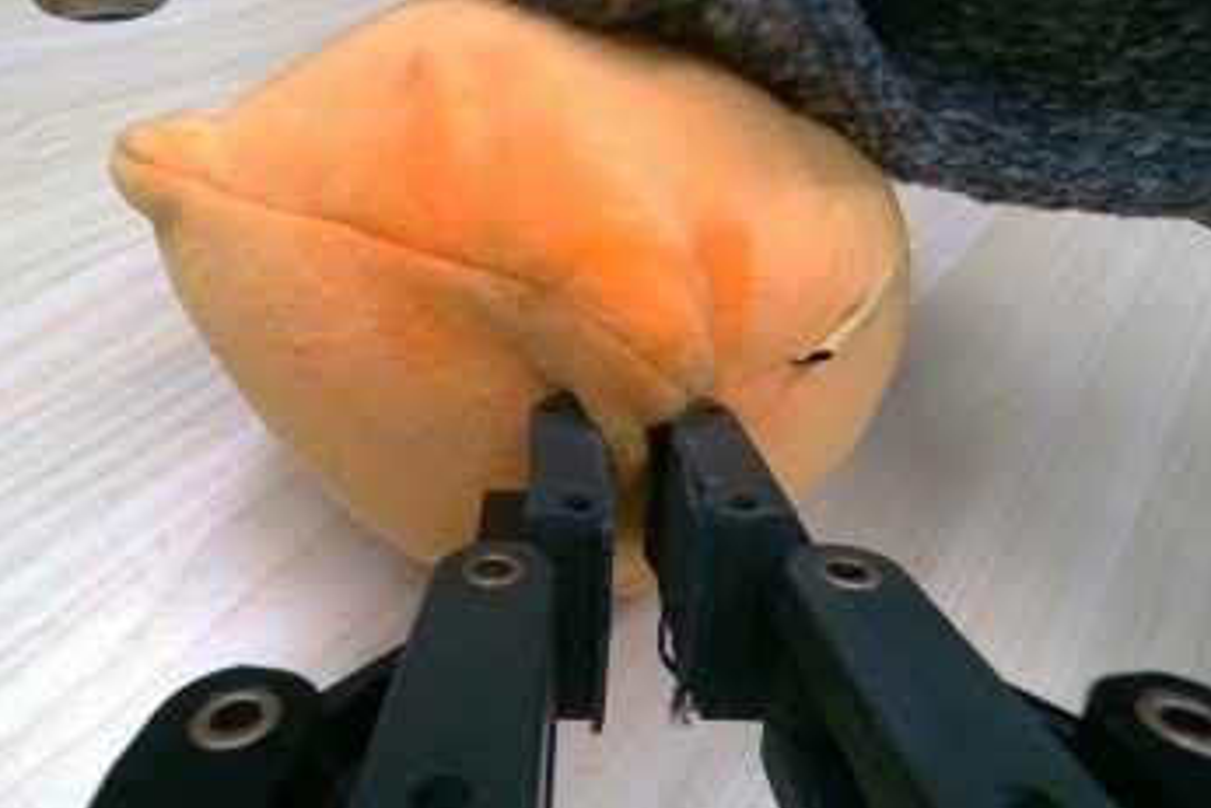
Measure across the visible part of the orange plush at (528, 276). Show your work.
Actual size ≈ 10.3 cm
Edge pixels: (267, 425), (803, 121)
Size in the image = √((803 - 267)² + (425 - 121)²) = 616 px
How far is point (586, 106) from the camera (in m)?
0.114
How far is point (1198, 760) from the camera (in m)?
0.052
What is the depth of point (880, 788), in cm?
5.4
